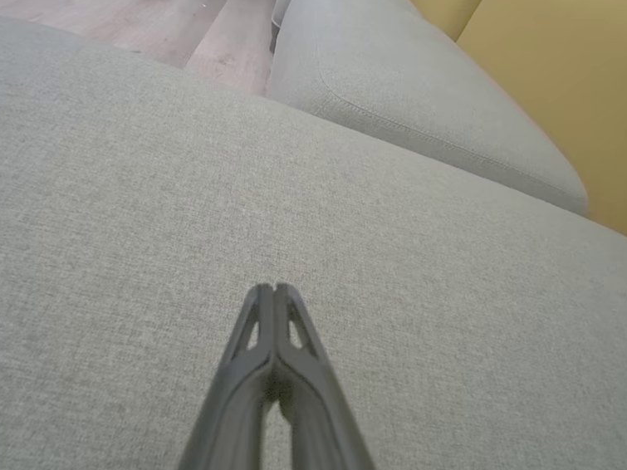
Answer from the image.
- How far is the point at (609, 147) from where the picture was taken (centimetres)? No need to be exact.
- 82 cm.
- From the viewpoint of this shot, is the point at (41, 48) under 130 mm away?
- Nope.
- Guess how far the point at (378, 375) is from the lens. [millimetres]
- 191 mm.
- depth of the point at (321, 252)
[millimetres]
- 239 mm.
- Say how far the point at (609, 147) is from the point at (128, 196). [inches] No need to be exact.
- 36 in.
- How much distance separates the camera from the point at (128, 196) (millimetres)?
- 211 mm.
